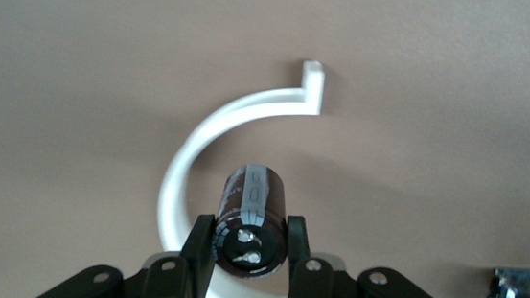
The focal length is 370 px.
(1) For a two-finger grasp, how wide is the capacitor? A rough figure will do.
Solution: roughly 0.03 m
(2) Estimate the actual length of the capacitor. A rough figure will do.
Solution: roughly 0.05 m
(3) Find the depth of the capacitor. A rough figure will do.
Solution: roughly 0.14 m
